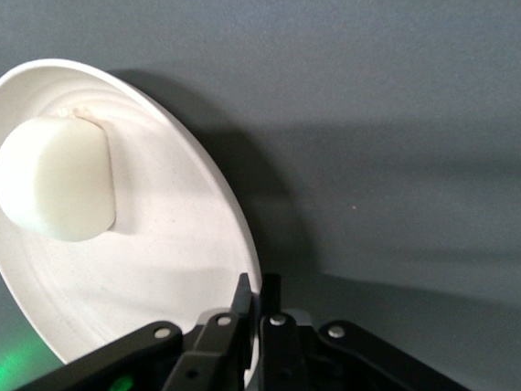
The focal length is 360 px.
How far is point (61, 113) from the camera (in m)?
0.176
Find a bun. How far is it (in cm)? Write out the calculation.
Pixel: (56, 179)
Edges: (54, 116), (54, 238)
Size in pixels = 238 - 116 = 122 px
Actual size ~ 5.5 cm
Depth = focal length * actual size / size in pixels = 360 * 5.5 / 122 = 16.2 cm
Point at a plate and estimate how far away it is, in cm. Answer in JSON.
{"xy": [176, 237], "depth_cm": 17.2}
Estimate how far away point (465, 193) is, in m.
0.122
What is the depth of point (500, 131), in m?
0.111
